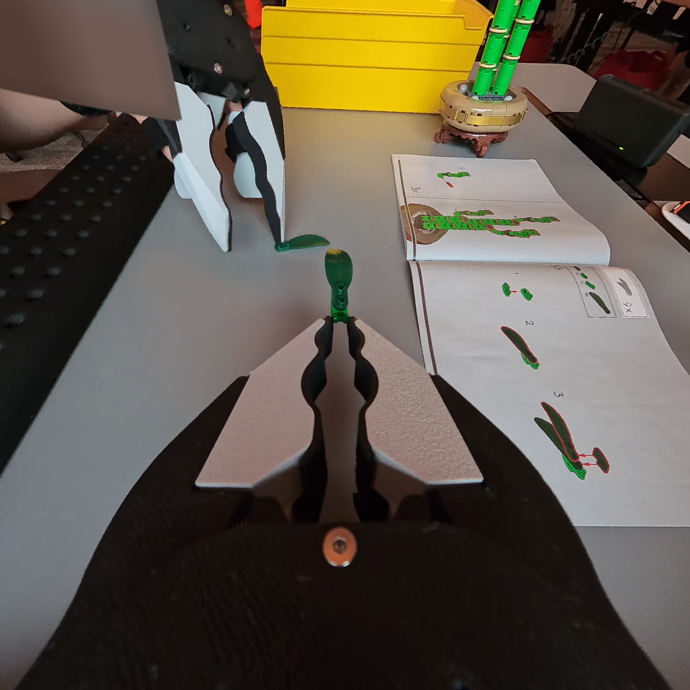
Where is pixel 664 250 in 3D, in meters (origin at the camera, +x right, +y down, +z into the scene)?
(0.294, -0.087, 0.267)

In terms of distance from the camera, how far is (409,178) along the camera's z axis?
0.33 metres

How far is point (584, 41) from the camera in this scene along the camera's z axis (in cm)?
211.4

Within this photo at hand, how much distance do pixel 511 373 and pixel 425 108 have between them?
0.45 meters

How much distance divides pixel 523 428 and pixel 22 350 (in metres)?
0.30

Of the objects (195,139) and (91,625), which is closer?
(91,625)

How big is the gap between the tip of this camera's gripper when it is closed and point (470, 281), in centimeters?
13.1

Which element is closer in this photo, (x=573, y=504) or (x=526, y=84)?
(x=573, y=504)

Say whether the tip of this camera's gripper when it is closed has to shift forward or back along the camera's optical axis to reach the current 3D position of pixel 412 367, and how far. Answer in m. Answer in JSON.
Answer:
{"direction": "back", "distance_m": 0.054}

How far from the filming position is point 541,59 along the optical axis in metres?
2.80

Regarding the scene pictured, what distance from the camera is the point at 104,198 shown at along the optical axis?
0.25m

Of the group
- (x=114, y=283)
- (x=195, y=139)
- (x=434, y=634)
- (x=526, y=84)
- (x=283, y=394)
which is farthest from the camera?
(x=526, y=84)

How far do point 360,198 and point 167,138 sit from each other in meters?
0.18

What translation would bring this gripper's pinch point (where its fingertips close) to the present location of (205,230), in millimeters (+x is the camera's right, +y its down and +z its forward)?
(-128, -92, 114)

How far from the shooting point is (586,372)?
192mm

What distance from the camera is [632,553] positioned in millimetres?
137

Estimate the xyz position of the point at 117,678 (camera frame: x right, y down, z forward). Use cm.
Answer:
(-3.0, 4.3, 3.8)

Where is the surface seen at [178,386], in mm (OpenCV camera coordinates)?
(-103, 26, 180)

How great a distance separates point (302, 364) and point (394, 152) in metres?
0.37

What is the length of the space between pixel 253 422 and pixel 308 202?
0.28 meters

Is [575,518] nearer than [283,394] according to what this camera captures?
No

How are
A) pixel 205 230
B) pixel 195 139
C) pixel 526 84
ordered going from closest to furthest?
1. pixel 195 139
2. pixel 205 230
3. pixel 526 84

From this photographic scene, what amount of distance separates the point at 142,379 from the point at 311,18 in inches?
18.21

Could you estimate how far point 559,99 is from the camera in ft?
1.61

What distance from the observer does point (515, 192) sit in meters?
0.32

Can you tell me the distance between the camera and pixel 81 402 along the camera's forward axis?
17.2 centimetres

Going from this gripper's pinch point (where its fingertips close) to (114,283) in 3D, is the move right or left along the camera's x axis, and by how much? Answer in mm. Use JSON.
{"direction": "left", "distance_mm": 178}
